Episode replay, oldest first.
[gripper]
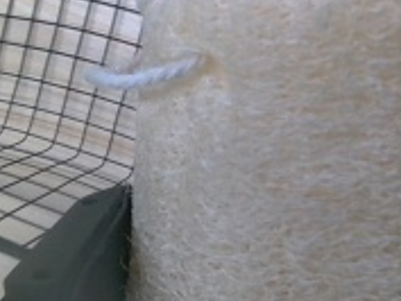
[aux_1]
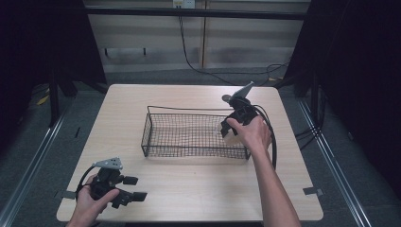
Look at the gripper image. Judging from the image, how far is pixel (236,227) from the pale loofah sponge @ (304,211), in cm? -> 1.0
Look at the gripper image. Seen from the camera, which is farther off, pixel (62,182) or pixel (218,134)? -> pixel (62,182)
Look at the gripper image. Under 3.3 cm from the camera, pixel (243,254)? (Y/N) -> N.
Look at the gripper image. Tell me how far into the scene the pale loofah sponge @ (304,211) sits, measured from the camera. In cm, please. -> 6.7
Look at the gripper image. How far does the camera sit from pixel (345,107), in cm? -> 6.5
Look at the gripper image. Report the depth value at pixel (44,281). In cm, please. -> 6.6
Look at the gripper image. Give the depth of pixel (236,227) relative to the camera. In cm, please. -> 6.9
